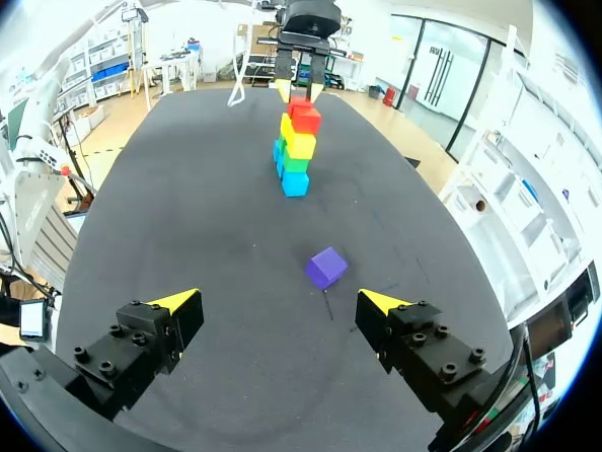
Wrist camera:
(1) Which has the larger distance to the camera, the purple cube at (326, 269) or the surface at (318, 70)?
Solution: Farther: the surface at (318, 70)
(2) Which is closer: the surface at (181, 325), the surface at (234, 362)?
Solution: the surface at (181, 325)
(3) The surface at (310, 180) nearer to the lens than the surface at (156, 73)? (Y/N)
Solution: Y
